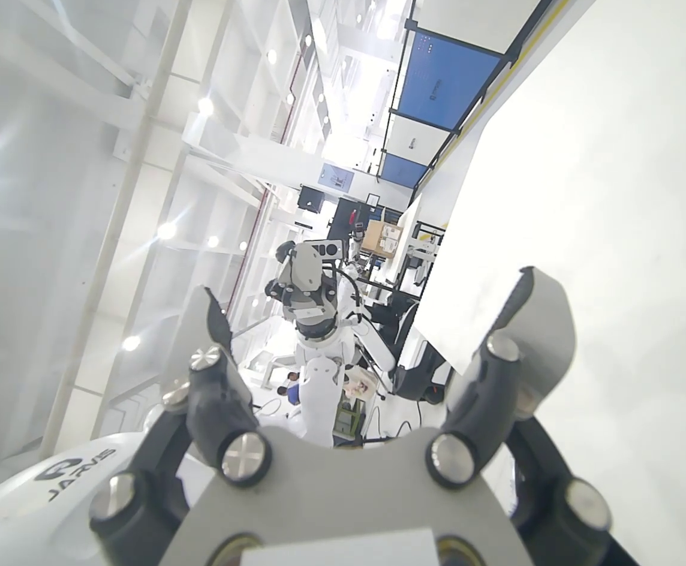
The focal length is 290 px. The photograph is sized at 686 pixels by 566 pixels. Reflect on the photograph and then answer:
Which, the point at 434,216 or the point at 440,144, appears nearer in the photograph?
the point at 434,216

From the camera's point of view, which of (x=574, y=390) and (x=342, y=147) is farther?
(x=342, y=147)

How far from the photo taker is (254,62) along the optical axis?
5.201 meters

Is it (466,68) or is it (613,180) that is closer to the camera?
(613,180)

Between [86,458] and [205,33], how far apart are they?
19.648 feet

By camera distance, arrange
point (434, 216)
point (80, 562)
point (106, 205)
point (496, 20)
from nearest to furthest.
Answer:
1. point (80, 562)
2. point (496, 20)
3. point (434, 216)
4. point (106, 205)

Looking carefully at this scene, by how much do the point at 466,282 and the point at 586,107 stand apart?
0.971 ft

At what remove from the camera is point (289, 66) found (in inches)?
226.94

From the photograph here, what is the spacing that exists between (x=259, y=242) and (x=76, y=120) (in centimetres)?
361.8

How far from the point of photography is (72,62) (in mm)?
3121

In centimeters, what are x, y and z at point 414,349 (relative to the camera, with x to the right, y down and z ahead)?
(52.1, 45.2, 187.9)

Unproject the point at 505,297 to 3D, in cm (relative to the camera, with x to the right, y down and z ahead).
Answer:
(22.9, 1.9, 36.2)

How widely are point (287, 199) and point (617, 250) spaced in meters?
6.897

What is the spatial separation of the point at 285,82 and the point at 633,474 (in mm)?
7437

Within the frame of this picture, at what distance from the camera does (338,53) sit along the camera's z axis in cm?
564.0

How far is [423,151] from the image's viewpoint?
444.6cm

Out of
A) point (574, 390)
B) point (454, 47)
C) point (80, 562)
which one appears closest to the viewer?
point (574, 390)

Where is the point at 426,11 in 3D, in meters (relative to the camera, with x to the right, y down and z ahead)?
(0.751, -2.429, 2.246)

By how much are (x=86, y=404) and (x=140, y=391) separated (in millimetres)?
1076

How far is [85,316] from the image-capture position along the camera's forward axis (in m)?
4.224

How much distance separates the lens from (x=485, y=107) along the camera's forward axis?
2.818 m

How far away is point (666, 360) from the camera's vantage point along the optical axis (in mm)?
161

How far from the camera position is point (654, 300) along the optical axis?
0.177 metres
